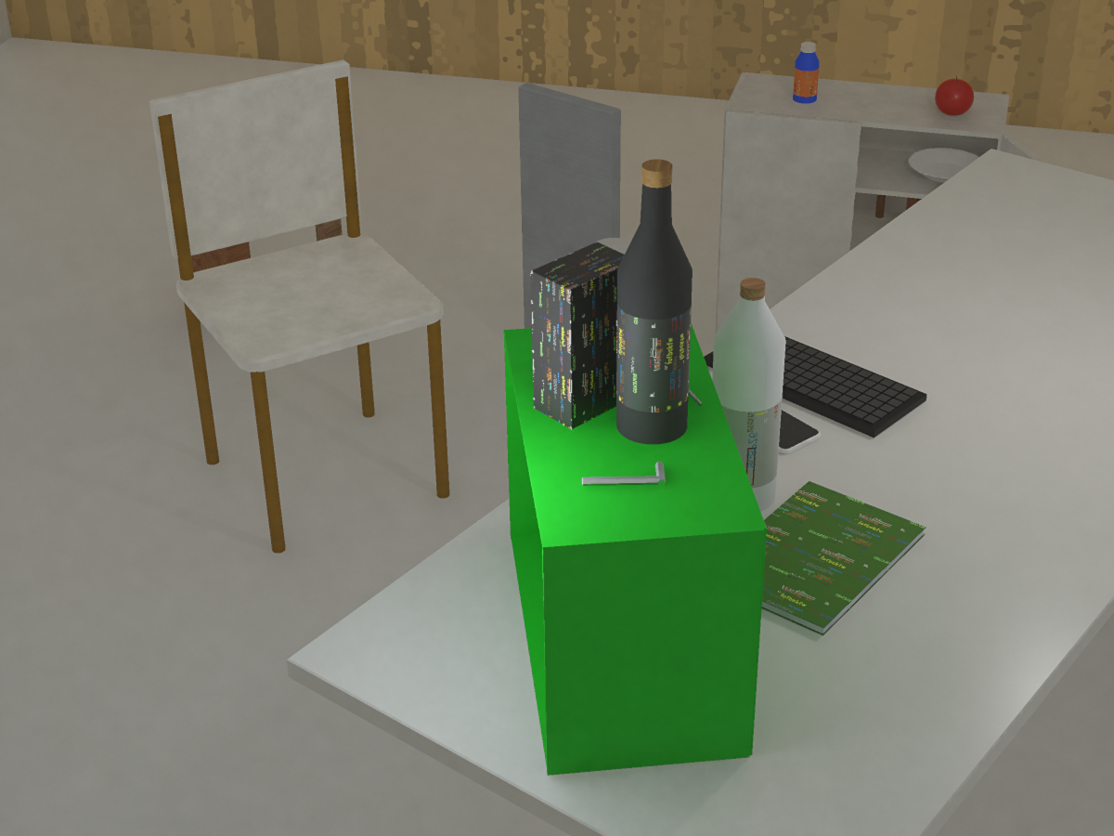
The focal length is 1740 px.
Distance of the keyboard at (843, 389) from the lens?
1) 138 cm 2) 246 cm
2)

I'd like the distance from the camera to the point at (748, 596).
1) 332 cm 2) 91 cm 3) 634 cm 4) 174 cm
4)

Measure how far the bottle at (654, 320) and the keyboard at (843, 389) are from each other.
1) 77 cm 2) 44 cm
1)

